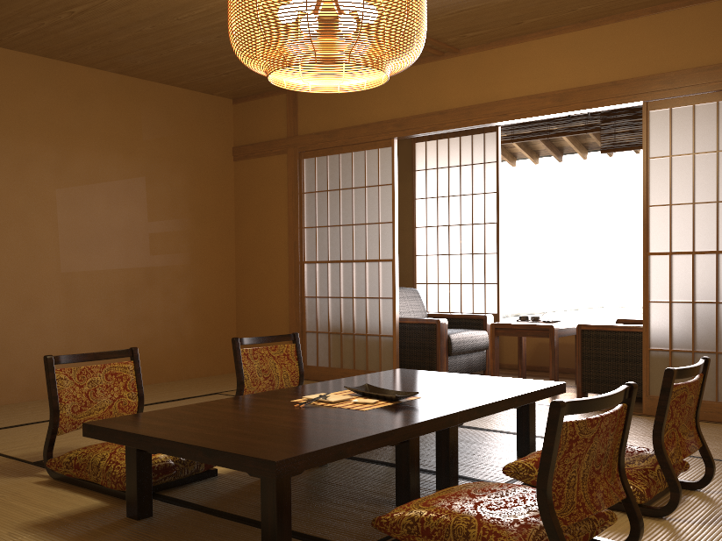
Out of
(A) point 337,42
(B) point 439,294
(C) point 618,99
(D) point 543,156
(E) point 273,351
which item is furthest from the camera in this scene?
(B) point 439,294

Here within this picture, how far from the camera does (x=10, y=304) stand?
5.47 meters

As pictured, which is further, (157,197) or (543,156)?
(543,156)

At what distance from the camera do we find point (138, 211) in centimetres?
632

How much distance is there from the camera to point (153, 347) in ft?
21.0

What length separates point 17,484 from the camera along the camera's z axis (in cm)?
331

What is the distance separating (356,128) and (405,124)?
0.48m

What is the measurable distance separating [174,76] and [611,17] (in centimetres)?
337

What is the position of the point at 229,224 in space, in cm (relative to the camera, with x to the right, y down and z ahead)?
(-120, -41, 709)

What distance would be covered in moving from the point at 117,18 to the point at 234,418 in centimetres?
310

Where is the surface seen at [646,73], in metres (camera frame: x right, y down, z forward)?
(1.75, -1.21, 4.82)

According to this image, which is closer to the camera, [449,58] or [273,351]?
[273,351]

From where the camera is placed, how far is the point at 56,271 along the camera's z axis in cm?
575

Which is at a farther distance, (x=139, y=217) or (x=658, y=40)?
(x=139, y=217)

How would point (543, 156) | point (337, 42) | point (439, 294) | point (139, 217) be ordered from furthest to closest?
point (439, 294) > point (543, 156) > point (139, 217) > point (337, 42)

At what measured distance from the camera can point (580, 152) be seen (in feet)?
27.7

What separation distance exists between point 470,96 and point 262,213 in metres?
2.24

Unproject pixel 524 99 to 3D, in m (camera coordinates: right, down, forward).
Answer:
(1.10, -1.16, 5.31)

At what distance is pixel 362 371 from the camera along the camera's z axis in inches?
245

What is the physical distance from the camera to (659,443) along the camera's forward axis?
9.11 ft

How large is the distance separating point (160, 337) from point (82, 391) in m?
2.96

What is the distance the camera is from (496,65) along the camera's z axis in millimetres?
5462

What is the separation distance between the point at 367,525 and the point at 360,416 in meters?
0.40
